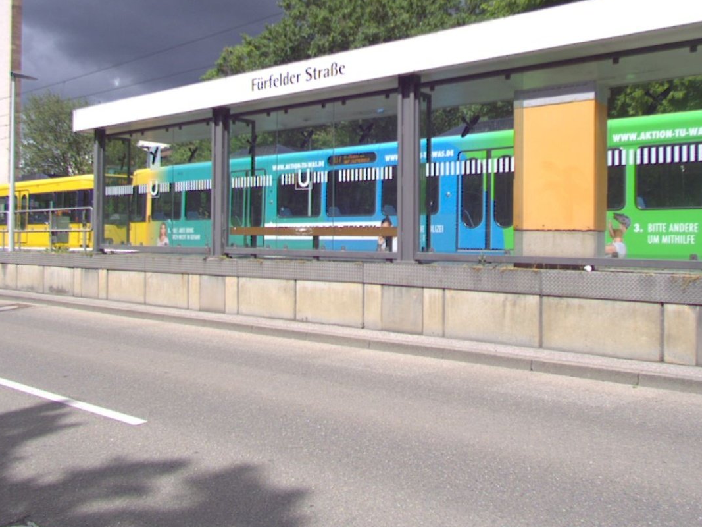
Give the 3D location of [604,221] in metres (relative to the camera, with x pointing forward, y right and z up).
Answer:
(6.99, 2.69, 0.44)

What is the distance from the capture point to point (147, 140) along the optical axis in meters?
13.9

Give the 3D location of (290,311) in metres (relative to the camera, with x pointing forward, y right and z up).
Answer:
(9.33, -0.85, -0.66)

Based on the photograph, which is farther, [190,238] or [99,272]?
[190,238]

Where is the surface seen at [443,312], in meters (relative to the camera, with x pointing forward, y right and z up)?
(7.82, 1.09, -0.56)

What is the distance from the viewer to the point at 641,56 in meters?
7.30

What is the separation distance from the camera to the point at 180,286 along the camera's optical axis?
424 inches

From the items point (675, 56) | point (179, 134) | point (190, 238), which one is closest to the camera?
point (675, 56)

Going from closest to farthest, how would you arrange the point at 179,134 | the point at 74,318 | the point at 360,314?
the point at 360,314 → the point at 74,318 → the point at 179,134

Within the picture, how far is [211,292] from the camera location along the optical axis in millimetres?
10316

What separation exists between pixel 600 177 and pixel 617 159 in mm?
252

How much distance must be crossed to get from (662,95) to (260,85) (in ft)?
17.9

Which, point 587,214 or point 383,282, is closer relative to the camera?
point 587,214

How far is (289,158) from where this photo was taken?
1685 centimetres

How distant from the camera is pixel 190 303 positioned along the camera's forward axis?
10.7m

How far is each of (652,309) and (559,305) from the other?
92 centimetres

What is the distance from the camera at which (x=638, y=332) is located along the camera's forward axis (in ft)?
21.2

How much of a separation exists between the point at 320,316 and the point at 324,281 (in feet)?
1.53

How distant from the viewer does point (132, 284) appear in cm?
1174

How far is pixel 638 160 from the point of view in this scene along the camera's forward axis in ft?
21.6

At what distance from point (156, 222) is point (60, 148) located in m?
20.9

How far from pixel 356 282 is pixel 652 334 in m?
3.61
